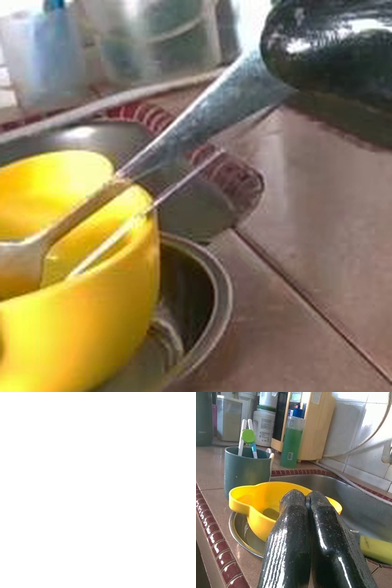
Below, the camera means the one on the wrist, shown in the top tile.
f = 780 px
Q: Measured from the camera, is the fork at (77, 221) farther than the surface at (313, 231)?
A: No.
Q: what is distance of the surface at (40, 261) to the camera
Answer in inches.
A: 10.0 in.
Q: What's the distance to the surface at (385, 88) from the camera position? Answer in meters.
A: 0.167 m.
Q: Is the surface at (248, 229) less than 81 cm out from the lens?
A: Yes.
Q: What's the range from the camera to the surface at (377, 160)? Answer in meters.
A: 0.424 m.
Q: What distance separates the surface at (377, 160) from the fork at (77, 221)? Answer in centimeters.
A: 21.5 cm.
